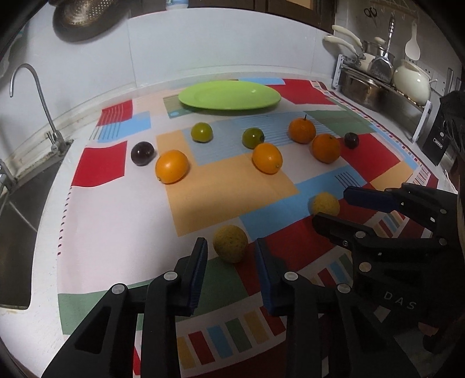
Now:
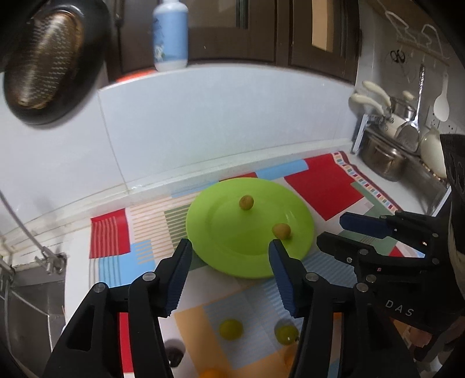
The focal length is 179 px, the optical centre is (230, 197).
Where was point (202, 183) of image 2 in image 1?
[195, 83]
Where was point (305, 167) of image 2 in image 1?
[283, 83]
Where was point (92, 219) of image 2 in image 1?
[103, 110]
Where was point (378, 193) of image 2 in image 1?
[354, 109]
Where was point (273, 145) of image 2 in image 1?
[254, 64]
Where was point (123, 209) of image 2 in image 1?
[130, 100]
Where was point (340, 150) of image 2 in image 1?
[318, 81]
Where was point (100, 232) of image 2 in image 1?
[109, 114]
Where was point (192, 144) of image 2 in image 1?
[189, 55]
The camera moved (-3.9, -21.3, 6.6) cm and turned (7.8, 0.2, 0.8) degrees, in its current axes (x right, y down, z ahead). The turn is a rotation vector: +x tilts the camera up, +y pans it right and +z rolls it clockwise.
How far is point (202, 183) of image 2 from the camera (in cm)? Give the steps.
Match in image 1: (195, 83)
Lens distortion: too large to triangulate
Depth ≈ 36.4 cm
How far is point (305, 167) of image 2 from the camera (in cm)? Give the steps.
Match in image 1: (283, 83)
Lens distortion: too large to triangulate
Depth ≈ 43.3 cm
